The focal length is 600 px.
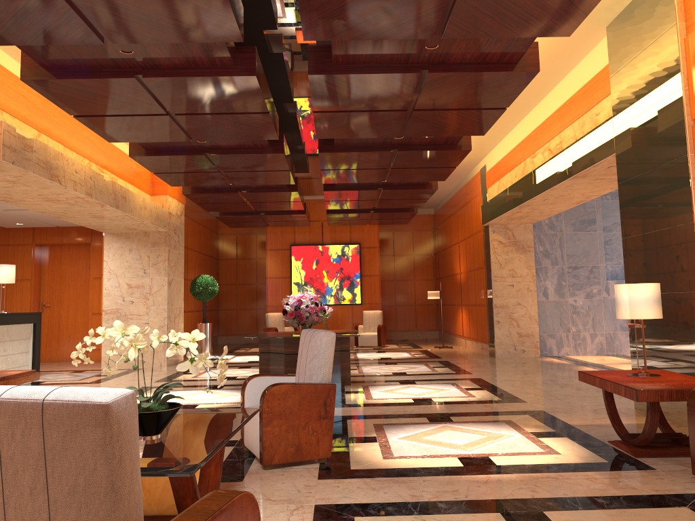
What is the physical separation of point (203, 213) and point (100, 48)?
1241 cm

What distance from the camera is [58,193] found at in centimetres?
812

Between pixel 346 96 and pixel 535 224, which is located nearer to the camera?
pixel 346 96

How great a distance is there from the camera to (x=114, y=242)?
12.3 metres

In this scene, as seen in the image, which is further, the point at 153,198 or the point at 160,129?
the point at 153,198

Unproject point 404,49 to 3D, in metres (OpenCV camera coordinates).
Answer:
(0.50, -1.64, 5.30)

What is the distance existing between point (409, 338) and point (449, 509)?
15.8 meters

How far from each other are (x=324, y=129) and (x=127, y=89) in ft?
7.85

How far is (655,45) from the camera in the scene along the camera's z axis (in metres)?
5.72

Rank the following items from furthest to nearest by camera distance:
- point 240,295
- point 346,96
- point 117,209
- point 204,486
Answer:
point 240,295 > point 117,209 > point 346,96 > point 204,486

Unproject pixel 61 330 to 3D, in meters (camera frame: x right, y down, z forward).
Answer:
(-6.54, 2.16, 13.75)

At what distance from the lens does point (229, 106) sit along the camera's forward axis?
6.39 metres

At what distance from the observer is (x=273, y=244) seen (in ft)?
56.1

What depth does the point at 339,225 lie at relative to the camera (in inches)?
641

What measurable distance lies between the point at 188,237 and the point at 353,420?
10350 millimetres

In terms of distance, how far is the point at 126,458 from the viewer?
1.48m

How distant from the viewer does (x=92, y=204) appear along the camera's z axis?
9017 millimetres

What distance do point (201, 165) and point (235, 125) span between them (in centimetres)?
219

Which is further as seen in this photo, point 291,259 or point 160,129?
point 291,259

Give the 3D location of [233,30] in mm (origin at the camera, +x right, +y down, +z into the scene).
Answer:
(-883, -1589, 4645)

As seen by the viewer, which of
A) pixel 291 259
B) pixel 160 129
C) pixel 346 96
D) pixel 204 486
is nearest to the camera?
pixel 204 486

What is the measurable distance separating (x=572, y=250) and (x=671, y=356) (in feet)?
23.9

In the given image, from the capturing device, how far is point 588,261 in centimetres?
1257
